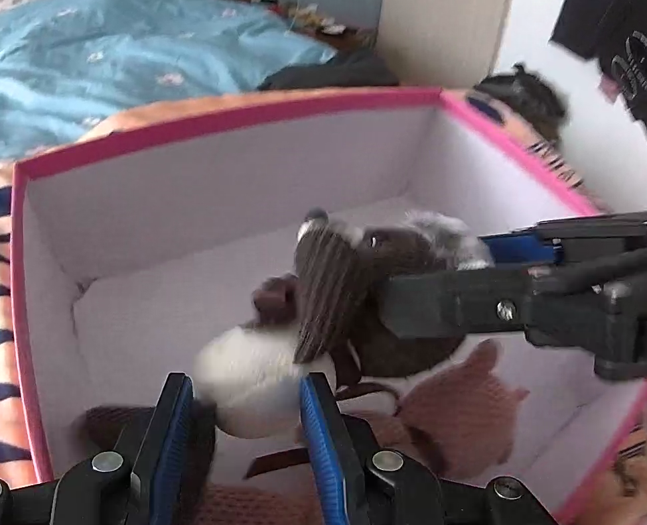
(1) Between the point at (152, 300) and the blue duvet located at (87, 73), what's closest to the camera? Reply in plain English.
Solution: Looking at the point at (152, 300) and the blue duvet located at (87, 73), what sits nearer the lens is the point at (152, 300).
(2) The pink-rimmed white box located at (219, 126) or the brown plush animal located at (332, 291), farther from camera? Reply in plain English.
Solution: Checking the pink-rimmed white box located at (219, 126) against the brown plush animal located at (332, 291), the farther from the camera turns out to be the pink-rimmed white box.
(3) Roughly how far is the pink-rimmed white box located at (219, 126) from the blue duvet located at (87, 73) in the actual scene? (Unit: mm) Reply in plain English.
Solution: The Euclidean distance from the pink-rimmed white box located at (219, 126) to the blue duvet located at (87, 73) measures 841 millimeters.
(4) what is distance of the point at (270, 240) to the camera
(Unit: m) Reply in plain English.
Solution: Looking through the camera, the point at (270, 240) is about 0.293 meters away.
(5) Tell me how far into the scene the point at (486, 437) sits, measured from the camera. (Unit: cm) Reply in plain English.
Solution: The camera sees the point at (486, 437) at a depth of 16.3 centimeters.
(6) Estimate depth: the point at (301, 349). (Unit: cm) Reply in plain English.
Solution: Measured from the camera, the point at (301, 349) is 11.8 centimeters away.
